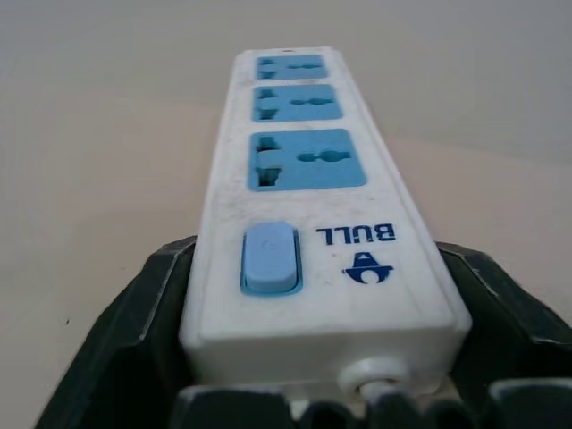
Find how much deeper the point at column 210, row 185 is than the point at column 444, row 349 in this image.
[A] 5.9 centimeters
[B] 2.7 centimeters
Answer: [B] 2.7 centimeters
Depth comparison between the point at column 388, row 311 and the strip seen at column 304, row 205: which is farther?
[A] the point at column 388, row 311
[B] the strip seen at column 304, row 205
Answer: [B] the strip seen at column 304, row 205
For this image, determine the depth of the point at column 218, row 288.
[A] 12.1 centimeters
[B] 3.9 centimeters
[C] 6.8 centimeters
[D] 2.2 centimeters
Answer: [C] 6.8 centimeters
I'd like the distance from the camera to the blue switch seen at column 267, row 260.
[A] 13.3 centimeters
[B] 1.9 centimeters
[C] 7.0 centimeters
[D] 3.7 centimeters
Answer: [C] 7.0 centimeters
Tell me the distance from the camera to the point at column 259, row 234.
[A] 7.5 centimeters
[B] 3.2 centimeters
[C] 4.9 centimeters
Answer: [A] 7.5 centimeters
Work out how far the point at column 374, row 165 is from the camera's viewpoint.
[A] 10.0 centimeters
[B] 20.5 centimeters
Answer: [A] 10.0 centimeters
